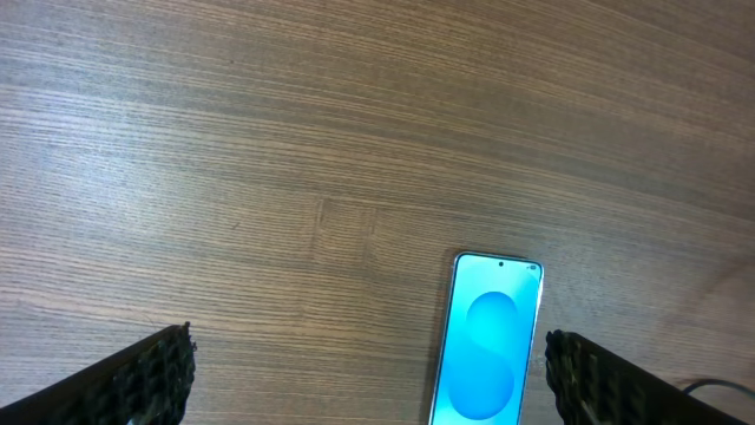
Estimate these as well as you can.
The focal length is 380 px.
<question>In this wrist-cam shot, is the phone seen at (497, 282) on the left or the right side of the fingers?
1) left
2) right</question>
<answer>2</answer>
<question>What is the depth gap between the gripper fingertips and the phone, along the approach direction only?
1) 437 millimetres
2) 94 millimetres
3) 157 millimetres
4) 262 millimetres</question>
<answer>3</answer>
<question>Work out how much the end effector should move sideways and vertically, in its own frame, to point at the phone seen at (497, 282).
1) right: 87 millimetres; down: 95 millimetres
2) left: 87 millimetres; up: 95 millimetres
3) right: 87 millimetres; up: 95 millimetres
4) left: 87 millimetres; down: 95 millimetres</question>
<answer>1</answer>
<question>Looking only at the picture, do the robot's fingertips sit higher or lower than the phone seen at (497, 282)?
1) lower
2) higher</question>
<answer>1</answer>
